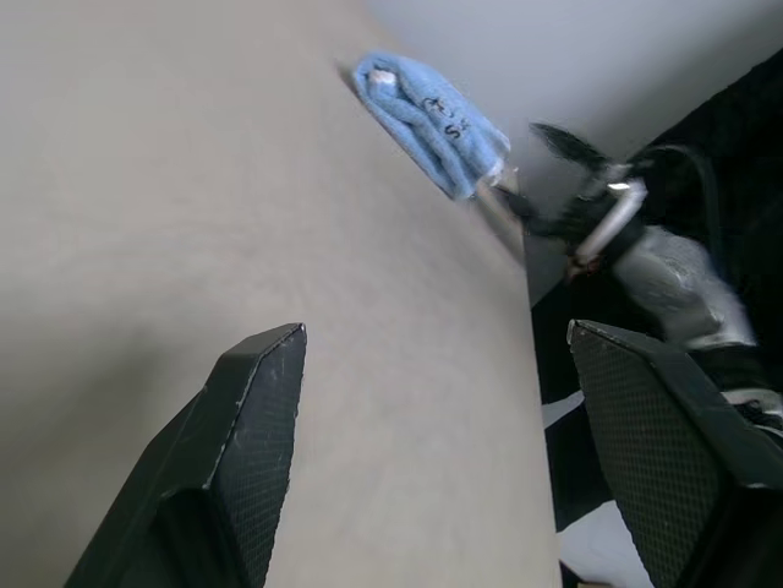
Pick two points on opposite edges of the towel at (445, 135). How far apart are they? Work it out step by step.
Physical size ≈ 15.6 cm
Opposite edges: (364, 57), (493, 182)
Size in the image = √((493 − 364)² + (182 − 57)²) = 180 px
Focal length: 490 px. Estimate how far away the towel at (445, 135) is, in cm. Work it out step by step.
Depth = focal length × physical size / size in the image = 490 × 15.6 / 180 = 42.5 cm
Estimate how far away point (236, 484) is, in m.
0.064
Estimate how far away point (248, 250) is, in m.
0.194
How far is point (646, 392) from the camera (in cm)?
7.4
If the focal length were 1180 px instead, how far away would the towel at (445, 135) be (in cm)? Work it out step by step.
Depth = focal length × physical size / size in the image = 1180 × 15.6 / 180 = 102.3 cm
